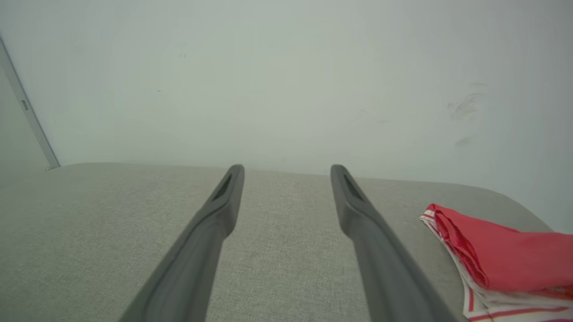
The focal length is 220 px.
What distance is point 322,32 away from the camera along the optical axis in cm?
52.2

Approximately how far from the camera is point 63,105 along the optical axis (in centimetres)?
77.2

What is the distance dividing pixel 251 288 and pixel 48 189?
53.2 cm

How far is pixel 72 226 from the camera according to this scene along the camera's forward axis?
32.4 centimetres

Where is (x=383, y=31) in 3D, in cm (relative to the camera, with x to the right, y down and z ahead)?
(22.8, -29.2, 49.5)

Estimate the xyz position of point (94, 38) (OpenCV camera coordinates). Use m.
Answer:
(-0.584, -0.368, 0.643)

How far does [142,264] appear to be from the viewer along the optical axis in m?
0.26

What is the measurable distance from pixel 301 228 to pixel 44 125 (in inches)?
45.38

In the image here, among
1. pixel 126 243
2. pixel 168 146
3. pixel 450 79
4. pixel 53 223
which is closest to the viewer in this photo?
pixel 126 243

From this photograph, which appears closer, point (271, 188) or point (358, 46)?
point (271, 188)

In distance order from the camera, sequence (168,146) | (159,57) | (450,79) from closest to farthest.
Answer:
(450,79) → (159,57) → (168,146)

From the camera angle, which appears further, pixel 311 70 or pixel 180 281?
pixel 311 70

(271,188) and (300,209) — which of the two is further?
(271,188)

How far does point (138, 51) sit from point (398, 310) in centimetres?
81.9

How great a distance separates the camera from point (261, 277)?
0.779 ft

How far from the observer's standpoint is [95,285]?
0.23 meters

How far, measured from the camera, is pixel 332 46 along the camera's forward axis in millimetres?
529

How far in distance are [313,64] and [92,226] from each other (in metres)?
0.55

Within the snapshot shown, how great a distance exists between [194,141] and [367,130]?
53.1cm

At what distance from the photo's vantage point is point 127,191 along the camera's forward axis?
41.8 cm

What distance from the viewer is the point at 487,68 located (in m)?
0.48

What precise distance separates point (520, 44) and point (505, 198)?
13.75 inches

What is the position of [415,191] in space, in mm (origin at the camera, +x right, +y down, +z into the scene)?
(238, 60, 393)
